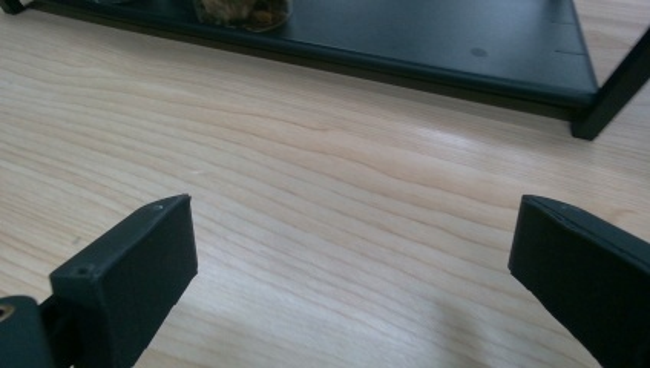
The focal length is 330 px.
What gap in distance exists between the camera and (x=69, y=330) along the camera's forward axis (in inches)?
2.17

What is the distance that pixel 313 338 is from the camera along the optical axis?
0.107 m

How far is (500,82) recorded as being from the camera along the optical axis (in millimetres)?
168

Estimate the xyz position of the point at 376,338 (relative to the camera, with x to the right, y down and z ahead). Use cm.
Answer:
(1.7, 5.0, 10.7)

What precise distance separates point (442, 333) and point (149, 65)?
214mm

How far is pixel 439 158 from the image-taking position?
157 millimetres

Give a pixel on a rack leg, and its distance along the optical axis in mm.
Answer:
(613, 92), 146 mm

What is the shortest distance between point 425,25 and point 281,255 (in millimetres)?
181

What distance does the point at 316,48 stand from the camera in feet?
0.624

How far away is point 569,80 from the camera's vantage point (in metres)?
0.176

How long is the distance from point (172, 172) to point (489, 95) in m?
0.173

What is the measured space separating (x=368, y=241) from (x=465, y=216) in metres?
0.042

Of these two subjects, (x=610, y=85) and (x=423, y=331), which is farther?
(x=610, y=85)

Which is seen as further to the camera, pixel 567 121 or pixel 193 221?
pixel 567 121

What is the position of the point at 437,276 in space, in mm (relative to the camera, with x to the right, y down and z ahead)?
(41, 34, 120)

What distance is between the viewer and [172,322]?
4.30 inches

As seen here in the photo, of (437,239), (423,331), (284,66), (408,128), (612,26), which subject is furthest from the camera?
(612,26)

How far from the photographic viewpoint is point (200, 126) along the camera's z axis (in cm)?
17.0
